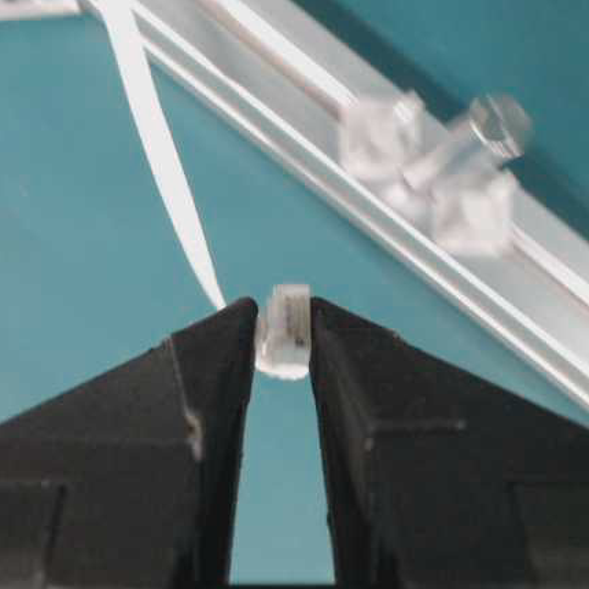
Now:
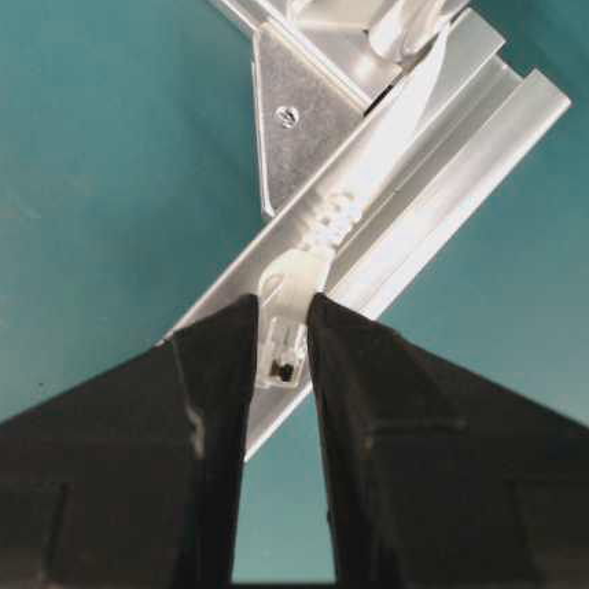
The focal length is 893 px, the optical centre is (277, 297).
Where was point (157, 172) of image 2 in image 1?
out of view
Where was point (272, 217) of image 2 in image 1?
out of view
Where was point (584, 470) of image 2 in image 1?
on the gripper
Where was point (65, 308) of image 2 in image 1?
out of view
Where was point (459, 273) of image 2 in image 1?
out of view
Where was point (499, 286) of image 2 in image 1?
out of view
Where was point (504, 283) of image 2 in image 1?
out of view
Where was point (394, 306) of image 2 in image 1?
out of view
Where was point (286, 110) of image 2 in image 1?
out of view
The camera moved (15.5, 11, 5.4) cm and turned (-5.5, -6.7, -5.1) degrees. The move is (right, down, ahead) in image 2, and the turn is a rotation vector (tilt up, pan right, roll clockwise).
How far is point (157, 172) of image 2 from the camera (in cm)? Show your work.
Same point in image 1: out of view, so can't triangulate
Depth by eye ~ 20.2 cm
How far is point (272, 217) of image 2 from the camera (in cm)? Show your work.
Same point in image 1: out of view, so can't triangulate
Depth by eye ~ 17.9 cm
